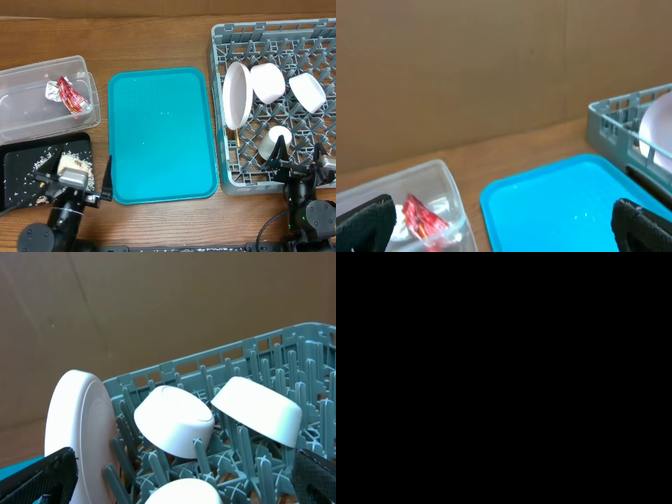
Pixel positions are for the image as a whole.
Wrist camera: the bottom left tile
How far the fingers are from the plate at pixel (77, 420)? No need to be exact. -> 17 centimeters
